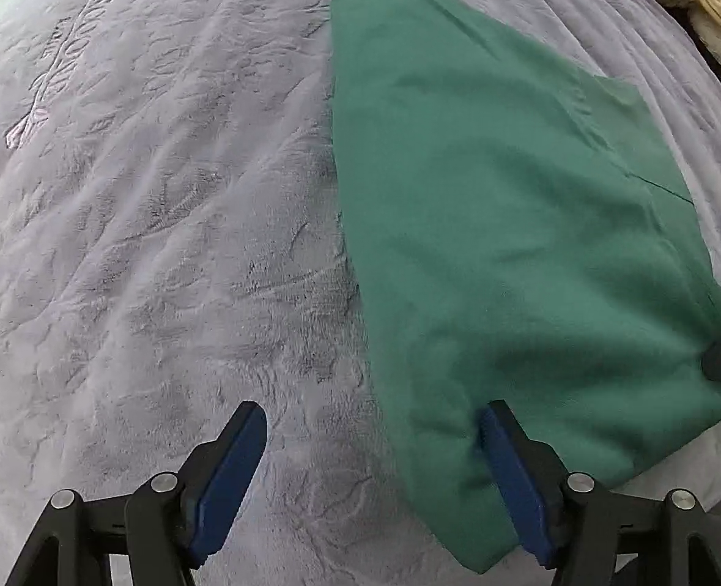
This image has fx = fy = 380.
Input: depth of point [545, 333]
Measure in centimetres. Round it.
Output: 14
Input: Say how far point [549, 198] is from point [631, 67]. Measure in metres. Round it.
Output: 0.36
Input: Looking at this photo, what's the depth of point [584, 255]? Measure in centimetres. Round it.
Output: 16
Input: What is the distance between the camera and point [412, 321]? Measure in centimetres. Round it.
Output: 14
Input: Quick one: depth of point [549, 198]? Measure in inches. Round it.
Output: 6
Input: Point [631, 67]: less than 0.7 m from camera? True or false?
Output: true
